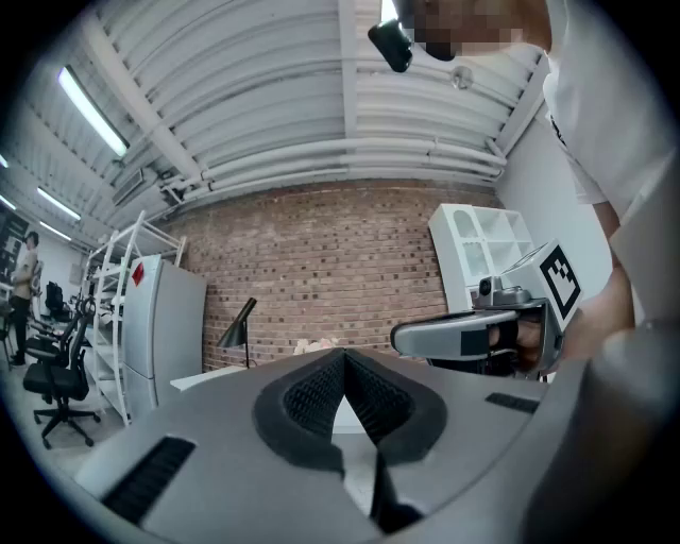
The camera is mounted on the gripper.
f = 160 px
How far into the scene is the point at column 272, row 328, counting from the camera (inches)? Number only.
46.4
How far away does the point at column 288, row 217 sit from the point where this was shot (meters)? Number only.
1.491
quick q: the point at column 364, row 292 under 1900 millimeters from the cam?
yes
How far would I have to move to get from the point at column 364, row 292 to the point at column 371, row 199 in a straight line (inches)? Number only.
36.9
